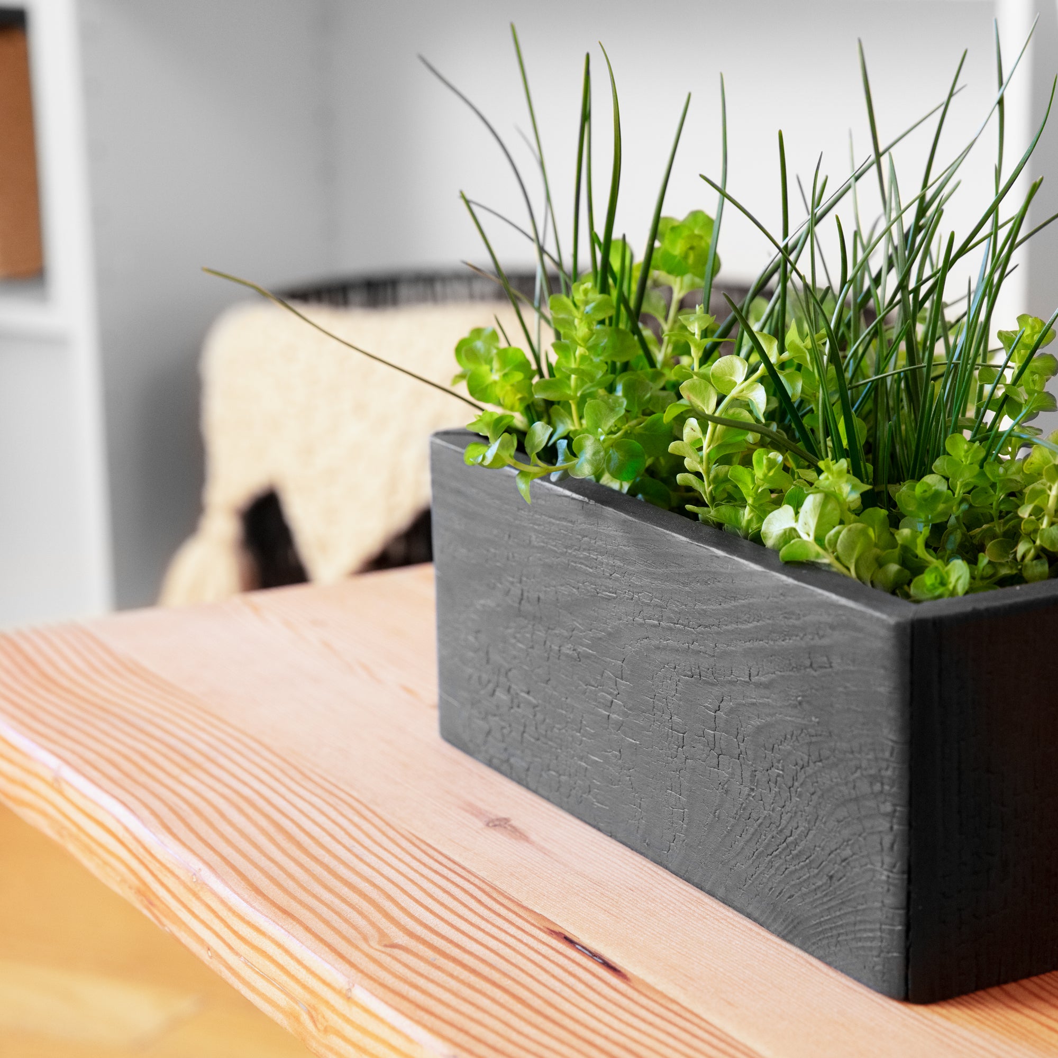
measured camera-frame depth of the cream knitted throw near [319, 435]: 190.5 cm
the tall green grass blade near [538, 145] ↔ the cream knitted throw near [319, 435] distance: 99.9 cm
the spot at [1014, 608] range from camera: 85.4 cm
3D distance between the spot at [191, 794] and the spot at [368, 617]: 24.6 cm
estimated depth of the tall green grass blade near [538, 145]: 92.9 cm
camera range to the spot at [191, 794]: 101.8 cm
